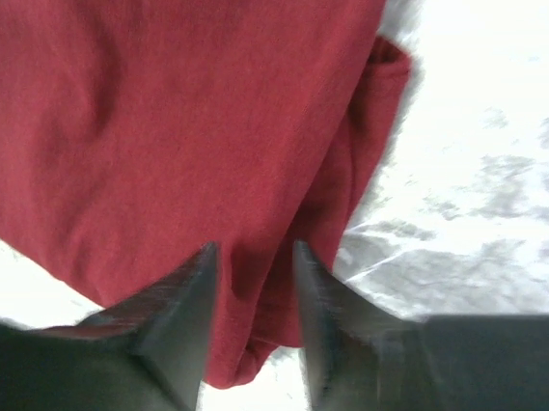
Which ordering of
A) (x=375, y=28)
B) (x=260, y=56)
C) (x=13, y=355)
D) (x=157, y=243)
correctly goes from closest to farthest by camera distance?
1. (x=13, y=355)
2. (x=375, y=28)
3. (x=260, y=56)
4. (x=157, y=243)

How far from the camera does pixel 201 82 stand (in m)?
0.17

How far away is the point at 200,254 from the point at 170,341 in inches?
2.02

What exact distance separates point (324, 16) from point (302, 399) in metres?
0.20

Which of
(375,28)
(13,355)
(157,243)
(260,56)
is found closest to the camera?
(13,355)

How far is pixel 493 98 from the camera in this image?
0.14 metres

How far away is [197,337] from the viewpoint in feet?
0.35

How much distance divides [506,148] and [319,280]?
100mm

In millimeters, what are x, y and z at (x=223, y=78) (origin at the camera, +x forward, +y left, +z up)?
(166, 22, 56)

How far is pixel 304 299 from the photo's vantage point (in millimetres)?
113

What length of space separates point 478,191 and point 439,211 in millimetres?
17

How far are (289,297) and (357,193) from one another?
5.6cm

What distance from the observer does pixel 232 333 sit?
166mm

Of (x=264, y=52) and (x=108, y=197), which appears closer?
(x=264, y=52)

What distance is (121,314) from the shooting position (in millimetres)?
79

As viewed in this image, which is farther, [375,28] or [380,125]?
[380,125]

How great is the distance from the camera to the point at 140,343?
0.06 meters

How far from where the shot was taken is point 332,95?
14.5 cm

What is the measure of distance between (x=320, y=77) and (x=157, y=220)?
0.344ft

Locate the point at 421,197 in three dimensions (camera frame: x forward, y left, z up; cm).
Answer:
(16.5, -6.4, 0.4)

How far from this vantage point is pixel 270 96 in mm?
158

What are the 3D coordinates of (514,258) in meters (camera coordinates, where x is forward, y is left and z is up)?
(0.157, -0.099, -0.022)

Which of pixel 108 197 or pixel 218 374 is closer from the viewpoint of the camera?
pixel 218 374
